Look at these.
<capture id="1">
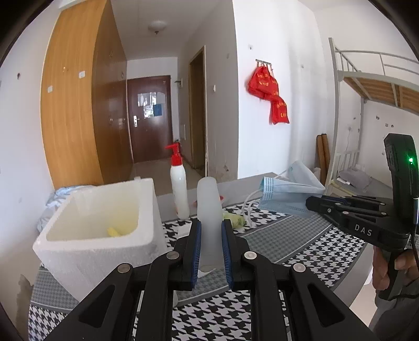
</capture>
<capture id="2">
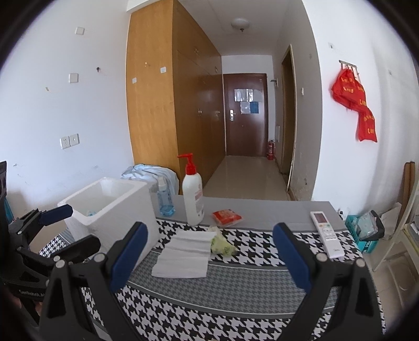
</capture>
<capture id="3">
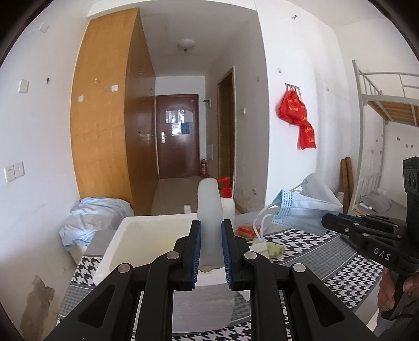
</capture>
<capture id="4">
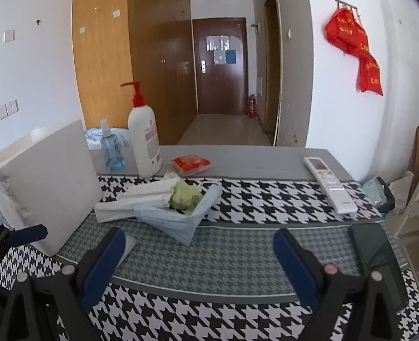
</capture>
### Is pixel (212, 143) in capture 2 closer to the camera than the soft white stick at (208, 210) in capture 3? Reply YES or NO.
NO

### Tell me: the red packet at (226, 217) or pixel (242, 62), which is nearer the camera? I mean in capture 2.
the red packet at (226, 217)

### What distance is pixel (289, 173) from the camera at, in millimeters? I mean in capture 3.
about 1531 millimeters

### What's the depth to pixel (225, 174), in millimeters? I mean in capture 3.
about 2995 millimeters

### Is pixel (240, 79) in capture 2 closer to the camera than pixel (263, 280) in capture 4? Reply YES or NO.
NO

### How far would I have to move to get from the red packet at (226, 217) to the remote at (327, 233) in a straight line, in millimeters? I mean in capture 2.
about 287 millimeters

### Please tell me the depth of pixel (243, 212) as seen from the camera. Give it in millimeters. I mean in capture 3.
about 2037 millimeters

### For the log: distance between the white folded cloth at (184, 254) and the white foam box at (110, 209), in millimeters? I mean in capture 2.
about 195 millimeters

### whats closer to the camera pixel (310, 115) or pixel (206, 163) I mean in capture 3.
pixel (310, 115)

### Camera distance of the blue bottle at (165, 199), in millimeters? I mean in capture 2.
about 474 millimeters

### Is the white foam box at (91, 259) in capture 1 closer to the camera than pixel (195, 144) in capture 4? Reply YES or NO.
YES

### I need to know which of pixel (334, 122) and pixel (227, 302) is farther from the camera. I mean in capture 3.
pixel (334, 122)

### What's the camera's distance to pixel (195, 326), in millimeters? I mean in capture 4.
about 142 millimeters

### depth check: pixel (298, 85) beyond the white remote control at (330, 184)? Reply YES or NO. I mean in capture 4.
YES

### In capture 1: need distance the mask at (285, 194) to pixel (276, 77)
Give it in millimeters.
about 1698 millimeters

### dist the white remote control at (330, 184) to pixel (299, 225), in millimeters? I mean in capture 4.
about 125 millimeters

